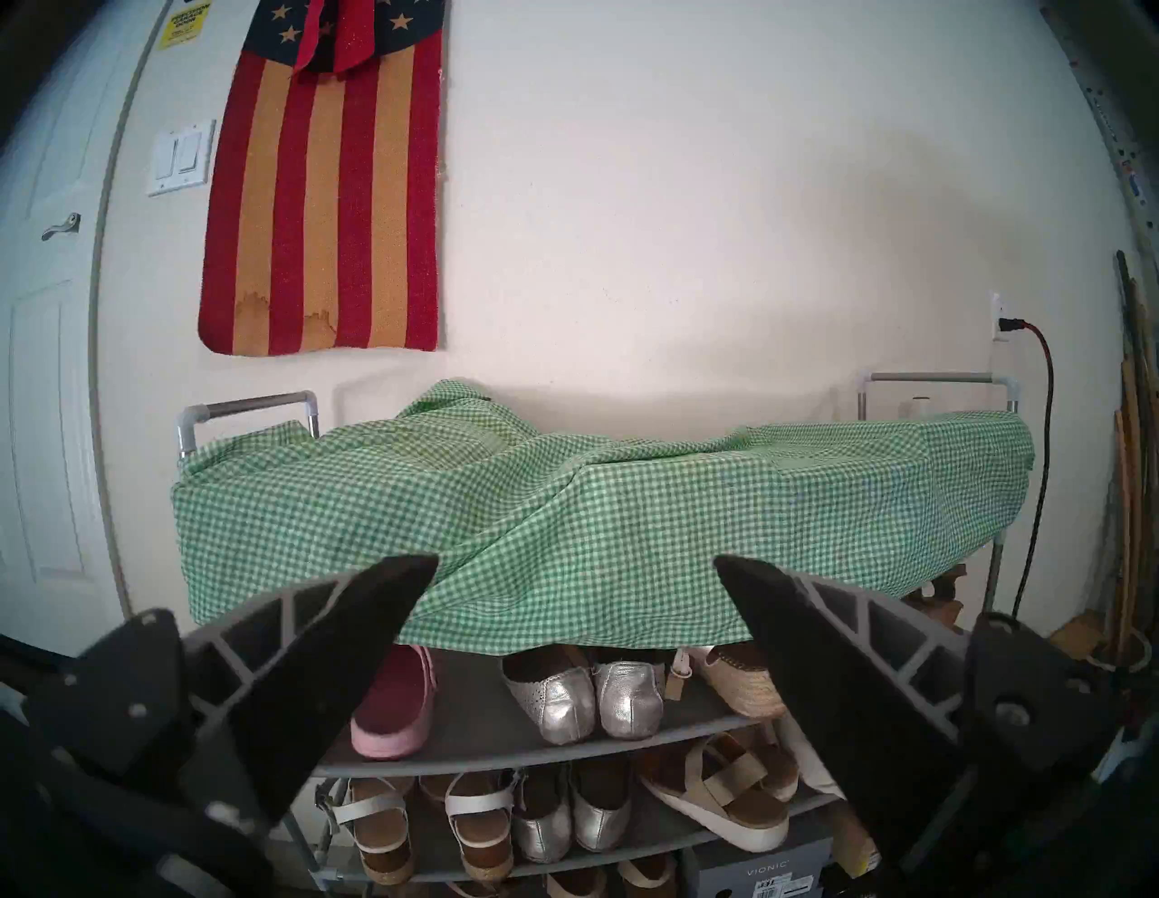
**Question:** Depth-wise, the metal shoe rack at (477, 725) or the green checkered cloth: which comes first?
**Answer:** green checkered cloth

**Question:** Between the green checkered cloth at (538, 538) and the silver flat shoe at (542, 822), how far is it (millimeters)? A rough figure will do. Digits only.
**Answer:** 356

